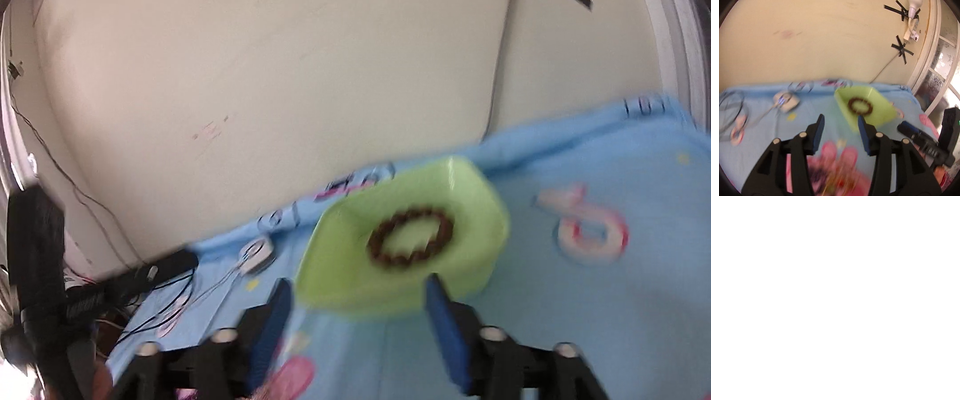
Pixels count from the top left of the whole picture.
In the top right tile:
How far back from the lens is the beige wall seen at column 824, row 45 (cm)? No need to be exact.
Around 27 centimetres.
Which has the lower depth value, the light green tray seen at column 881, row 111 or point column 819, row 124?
Point column 819, row 124.
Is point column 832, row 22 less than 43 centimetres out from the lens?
Yep.
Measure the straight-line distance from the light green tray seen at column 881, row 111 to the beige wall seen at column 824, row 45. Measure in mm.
Around 308 millimetres.
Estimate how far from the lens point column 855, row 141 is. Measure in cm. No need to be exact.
Around 22 centimetres.
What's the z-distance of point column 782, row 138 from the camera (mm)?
Around 181 millimetres.
